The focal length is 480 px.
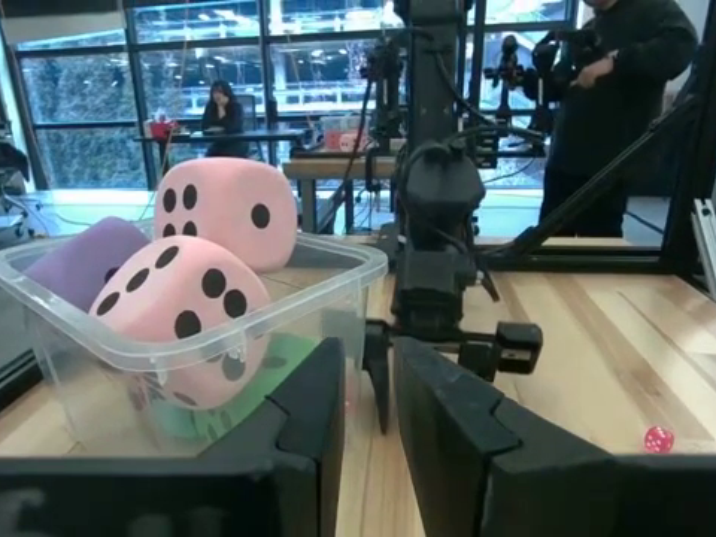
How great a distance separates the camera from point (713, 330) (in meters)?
0.537

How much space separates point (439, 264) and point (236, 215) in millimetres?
156

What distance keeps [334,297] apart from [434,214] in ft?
0.518

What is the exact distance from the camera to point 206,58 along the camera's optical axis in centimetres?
413.0

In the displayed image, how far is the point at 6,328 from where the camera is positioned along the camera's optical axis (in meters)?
2.419

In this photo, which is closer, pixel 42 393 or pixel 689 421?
pixel 689 421

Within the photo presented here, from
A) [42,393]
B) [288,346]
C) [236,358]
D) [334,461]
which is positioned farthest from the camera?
[42,393]

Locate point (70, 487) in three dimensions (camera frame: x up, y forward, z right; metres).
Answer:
(-0.016, 0.034, -0.021)

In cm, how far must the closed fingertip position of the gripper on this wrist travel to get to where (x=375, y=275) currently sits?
19.3

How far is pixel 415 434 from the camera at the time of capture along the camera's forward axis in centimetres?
8.8

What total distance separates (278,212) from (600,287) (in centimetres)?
49.8

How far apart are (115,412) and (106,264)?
100 millimetres

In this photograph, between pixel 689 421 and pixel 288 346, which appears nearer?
pixel 288 346

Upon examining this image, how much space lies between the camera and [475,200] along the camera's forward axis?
396mm

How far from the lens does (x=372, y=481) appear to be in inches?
13.06

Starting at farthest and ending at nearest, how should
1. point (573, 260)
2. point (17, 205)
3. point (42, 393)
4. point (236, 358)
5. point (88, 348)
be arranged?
1. point (17, 205)
2. point (573, 260)
3. point (42, 393)
4. point (236, 358)
5. point (88, 348)

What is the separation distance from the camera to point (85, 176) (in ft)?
15.032

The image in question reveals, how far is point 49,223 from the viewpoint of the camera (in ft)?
12.890

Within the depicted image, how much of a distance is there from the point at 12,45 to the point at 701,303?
5.606 metres

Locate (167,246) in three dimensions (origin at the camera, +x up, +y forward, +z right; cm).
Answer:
(1.3, 27.7, -11.2)

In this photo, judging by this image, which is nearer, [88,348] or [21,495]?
[21,495]

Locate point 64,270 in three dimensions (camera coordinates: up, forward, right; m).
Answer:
(-0.001, 0.304, -0.192)

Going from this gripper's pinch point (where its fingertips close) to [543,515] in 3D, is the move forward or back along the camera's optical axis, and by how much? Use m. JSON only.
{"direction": "back", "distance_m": 0.062}

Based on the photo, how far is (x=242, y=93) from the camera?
13.776 ft

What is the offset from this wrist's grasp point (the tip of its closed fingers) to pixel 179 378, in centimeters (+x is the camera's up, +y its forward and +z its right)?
(-3.0, 10.7, -8.6)

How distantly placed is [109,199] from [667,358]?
4.951 m

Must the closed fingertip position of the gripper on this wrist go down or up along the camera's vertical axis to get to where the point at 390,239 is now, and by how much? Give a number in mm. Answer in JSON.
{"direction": "up", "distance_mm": 67}
